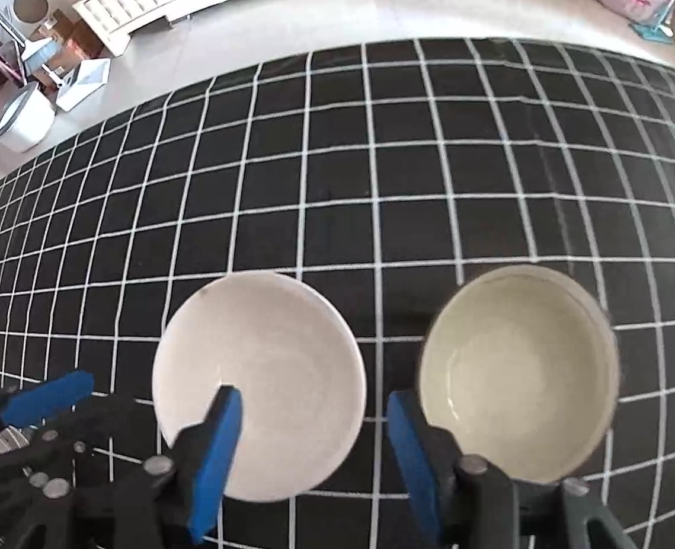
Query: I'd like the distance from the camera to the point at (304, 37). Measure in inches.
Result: Somewhere near 38.6 inches.
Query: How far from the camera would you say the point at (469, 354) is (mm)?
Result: Somewhere near 185 millimetres.
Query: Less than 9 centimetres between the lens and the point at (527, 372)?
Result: No
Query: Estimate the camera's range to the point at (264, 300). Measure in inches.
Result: Roughly 7.2 inches from the viewpoint.
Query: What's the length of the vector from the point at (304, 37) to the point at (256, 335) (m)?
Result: Approximately 1.118 metres.
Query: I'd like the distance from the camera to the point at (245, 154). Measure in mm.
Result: Its depth is about 282 millimetres.
